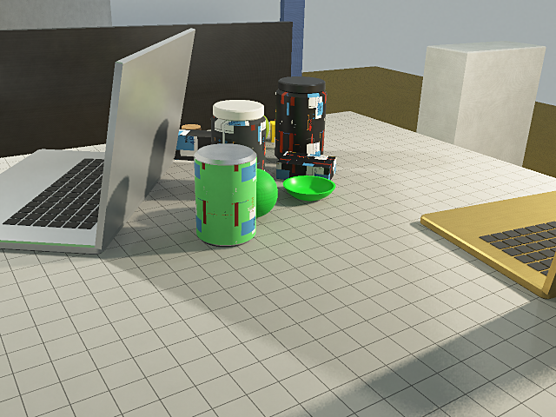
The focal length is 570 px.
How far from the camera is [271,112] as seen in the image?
5.161ft

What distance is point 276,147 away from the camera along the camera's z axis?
0.993 m

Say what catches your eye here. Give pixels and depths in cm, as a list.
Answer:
- jar (300, 115): 94.5 cm
- box (305, 165): 89.3 cm
- laptop (135, 161): 71.3 cm
- can (225, 195): 65.7 cm

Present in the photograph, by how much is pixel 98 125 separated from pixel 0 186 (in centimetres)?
52.8

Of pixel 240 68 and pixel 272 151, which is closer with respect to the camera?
pixel 272 151

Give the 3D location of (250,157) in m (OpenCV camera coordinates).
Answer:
(-0.032, -0.059, 0.661)

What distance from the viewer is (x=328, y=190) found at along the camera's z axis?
0.846 meters

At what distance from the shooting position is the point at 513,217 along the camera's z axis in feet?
2.508

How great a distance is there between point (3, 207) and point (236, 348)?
42.6 centimetres

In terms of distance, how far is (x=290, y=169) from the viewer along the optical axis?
90.2 cm

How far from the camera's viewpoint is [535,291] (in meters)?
0.602

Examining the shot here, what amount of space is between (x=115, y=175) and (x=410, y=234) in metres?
0.373

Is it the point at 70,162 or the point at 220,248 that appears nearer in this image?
the point at 220,248

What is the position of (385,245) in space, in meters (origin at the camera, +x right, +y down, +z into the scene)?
(0.132, 0.046, 0.704)

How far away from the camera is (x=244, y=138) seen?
2.595 ft

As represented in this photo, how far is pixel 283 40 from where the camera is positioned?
4.973ft

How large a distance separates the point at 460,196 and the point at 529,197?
0.096m

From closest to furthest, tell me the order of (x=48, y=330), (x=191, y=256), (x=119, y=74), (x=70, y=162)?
(x=48, y=330)
(x=119, y=74)
(x=191, y=256)
(x=70, y=162)
